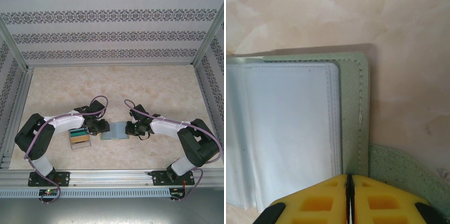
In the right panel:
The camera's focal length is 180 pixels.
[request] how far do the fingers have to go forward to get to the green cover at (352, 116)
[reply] 6 mm.
